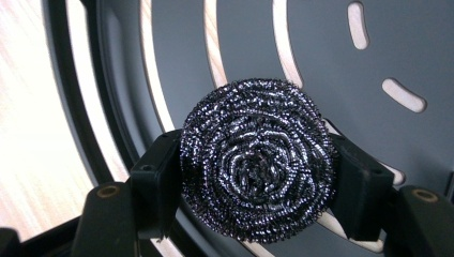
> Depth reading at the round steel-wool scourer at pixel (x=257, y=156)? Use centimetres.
6.6 cm.
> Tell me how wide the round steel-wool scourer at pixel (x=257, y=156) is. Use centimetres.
4.8 cm.
